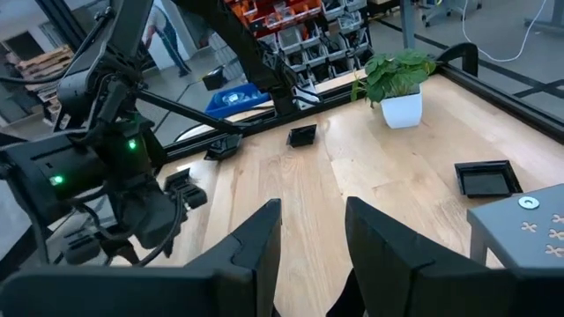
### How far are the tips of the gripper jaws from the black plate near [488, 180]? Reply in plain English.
Measured from the fingertips, the black plate near [488, 180] is 0.368 m away.

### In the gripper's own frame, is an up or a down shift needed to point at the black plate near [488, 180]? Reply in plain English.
For pointing at the black plate near [488, 180], the required vertical shift in gripper coordinates is down.

